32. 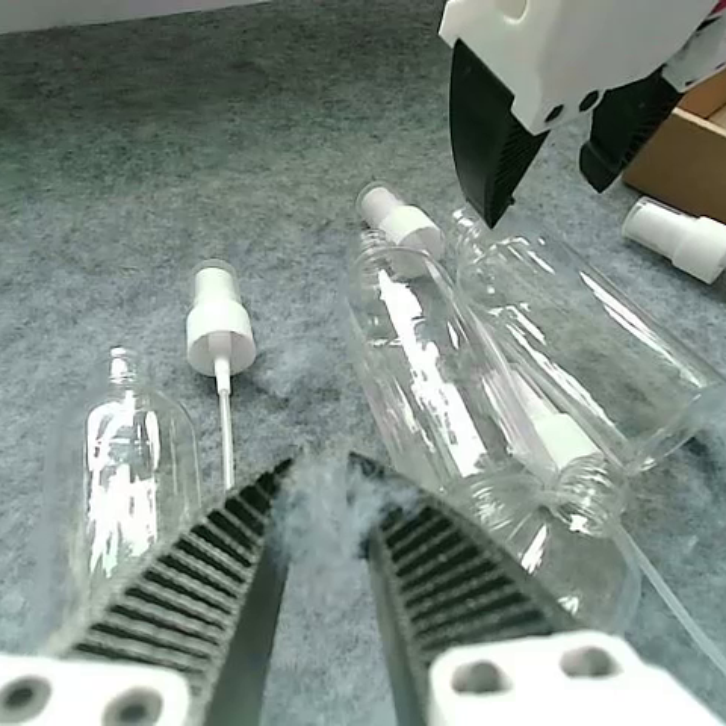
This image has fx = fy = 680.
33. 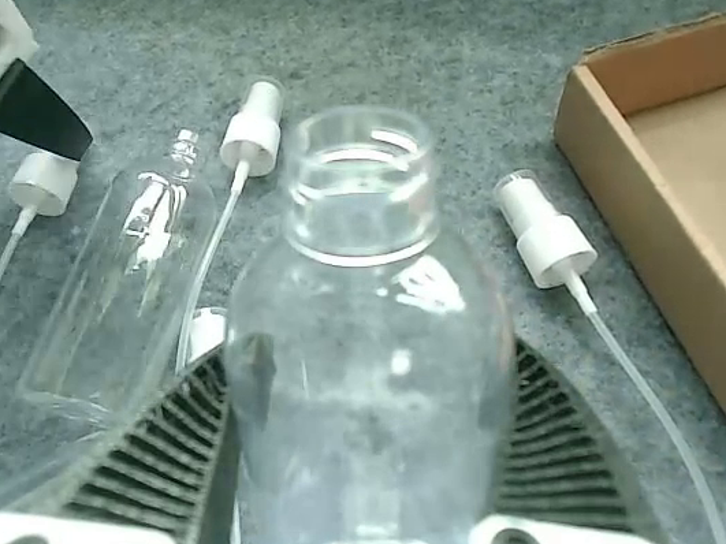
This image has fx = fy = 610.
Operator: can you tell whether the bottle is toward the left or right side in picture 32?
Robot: right
